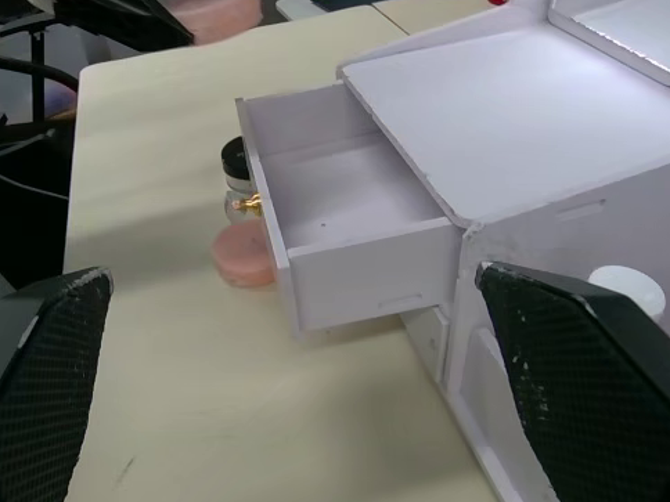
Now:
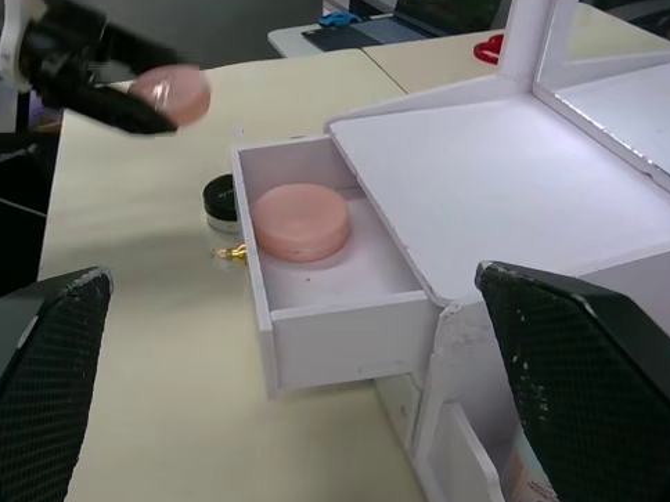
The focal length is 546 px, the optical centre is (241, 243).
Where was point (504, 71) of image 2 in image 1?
[518, 0]
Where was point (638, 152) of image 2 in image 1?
[662, 65]
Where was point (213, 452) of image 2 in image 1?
[246, 400]
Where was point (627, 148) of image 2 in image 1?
[651, 62]
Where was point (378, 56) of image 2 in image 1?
[387, 9]
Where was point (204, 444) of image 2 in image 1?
[237, 392]
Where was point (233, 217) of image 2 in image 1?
[247, 173]
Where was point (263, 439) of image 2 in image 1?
[295, 384]
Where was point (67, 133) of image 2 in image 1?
[82, 111]
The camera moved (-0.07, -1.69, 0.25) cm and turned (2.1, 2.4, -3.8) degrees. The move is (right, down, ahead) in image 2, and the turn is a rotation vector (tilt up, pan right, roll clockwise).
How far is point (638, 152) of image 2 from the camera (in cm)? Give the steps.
In image 1: (662, 65)
Lens distortion: too large to triangulate
Depth by eye ≈ 25.4 cm
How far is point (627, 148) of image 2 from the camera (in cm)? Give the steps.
In image 1: (651, 62)
Lens distortion: too large to triangulate
Depth by eye ≈ 25.9 cm
